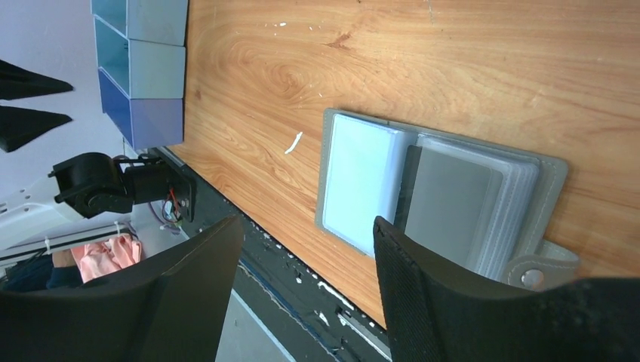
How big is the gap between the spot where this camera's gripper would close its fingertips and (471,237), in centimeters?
9.4

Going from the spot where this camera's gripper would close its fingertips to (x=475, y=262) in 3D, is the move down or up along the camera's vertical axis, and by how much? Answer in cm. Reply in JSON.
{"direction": "down", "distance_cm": 2.6}

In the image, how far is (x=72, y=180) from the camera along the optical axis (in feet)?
1.440

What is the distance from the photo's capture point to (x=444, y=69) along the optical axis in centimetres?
19.0

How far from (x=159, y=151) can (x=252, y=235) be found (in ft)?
0.963

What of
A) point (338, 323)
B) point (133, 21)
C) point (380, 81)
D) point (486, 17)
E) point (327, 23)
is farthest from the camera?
point (133, 21)

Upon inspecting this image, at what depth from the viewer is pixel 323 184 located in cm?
26.6

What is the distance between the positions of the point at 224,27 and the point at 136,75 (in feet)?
0.468

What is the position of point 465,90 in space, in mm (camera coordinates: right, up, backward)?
(84, 50, -182)

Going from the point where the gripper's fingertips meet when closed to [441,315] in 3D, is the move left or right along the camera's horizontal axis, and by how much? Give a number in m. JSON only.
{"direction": "right", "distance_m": 0.031}

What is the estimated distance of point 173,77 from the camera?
445 mm

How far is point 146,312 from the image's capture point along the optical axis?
0.068 metres

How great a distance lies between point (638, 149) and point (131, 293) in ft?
0.621

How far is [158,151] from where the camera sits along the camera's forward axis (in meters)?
0.572

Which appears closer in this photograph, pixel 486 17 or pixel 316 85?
pixel 486 17

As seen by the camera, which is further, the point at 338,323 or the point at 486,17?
the point at 338,323

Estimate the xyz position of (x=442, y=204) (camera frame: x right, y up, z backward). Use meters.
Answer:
(0.072, -0.014, -0.185)

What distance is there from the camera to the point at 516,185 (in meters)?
0.161

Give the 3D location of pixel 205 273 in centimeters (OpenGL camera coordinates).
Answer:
(-3.5, -3.0, -10.2)

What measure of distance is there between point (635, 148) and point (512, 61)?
65 millimetres

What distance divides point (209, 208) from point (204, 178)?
4.4 cm

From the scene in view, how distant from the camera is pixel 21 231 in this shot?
429 mm

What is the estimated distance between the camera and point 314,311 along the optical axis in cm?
32.1

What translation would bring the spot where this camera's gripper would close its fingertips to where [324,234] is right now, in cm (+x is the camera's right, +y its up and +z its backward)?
(1.3, -3.0, -14.2)

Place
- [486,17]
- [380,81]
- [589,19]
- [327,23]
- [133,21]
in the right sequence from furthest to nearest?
[133,21] > [327,23] > [380,81] > [486,17] > [589,19]

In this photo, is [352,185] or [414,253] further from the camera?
[352,185]
